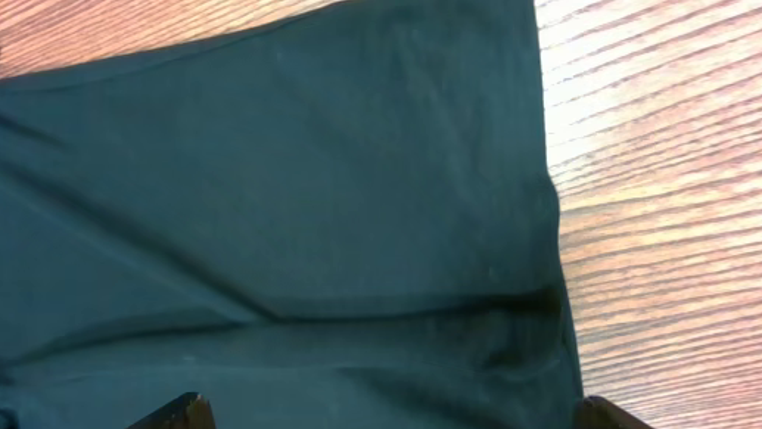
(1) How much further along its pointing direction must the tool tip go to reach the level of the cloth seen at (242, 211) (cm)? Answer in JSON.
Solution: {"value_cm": 21.0}
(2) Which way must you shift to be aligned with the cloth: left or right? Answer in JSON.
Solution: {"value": "left"}
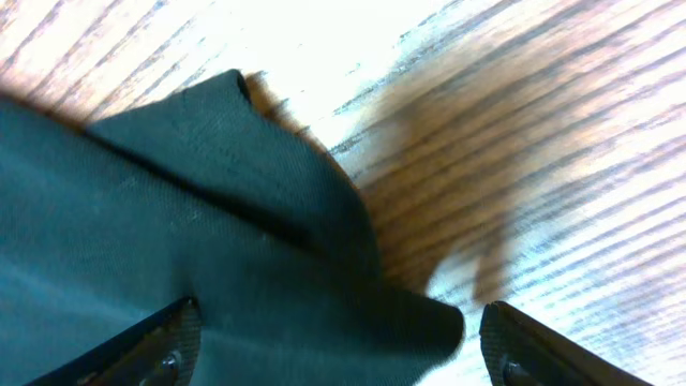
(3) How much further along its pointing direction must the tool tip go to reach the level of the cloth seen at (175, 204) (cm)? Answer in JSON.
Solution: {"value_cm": 1.7}
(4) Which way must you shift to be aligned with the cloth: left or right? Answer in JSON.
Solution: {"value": "left"}
